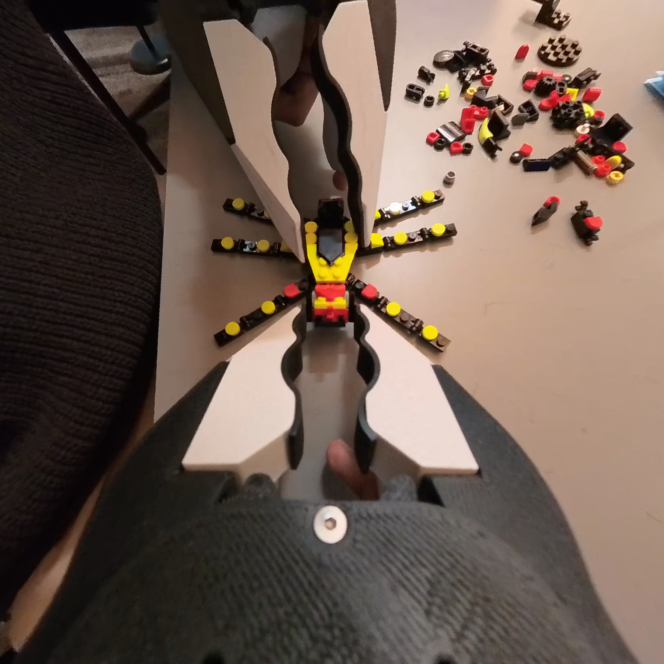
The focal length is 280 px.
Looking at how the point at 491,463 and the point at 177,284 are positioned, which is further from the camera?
the point at 177,284

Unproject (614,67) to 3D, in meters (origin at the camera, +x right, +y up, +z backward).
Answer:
(0.226, 0.211, -0.223)

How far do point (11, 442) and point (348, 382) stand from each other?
16.7 cm

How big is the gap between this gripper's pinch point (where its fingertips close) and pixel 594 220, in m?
0.17

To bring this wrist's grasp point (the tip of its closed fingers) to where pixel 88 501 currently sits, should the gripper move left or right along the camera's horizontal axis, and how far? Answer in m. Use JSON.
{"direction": "left", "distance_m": 0.145}

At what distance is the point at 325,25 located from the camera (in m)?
0.13

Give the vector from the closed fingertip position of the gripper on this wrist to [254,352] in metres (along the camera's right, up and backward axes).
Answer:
(-0.027, -0.022, 0.055)

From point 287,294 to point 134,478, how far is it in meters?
0.12

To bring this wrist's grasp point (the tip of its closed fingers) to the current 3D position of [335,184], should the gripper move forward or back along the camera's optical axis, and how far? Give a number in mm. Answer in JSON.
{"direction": "forward", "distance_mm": 29}

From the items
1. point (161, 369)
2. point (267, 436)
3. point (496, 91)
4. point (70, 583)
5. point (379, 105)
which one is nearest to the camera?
point (70, 583)

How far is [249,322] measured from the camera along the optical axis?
16.6cm

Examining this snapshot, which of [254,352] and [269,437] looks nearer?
[269,437]

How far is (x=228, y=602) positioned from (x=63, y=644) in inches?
0.89

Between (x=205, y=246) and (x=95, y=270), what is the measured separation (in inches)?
2.44

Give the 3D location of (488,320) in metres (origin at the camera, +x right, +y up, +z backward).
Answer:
(0.093, 0.007, -0.165)

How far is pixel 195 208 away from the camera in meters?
0.20

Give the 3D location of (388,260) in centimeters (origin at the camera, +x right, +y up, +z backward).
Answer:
(3.7, 4.6, -18.0)

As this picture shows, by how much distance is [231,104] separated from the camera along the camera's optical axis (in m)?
0.12

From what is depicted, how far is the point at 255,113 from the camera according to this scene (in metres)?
0.12

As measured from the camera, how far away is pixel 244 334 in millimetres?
169

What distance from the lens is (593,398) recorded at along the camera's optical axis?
14.9 centimetres

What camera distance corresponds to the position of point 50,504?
0.14 meters

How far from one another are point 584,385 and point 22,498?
29.3 cm

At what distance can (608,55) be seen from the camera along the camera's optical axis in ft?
0.75

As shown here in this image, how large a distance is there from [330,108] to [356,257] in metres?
0.08

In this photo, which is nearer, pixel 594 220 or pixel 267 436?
pixel 267 436

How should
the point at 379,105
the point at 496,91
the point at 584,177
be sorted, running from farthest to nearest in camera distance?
the point at 496,91
the point at 584,177
the point at 379,105
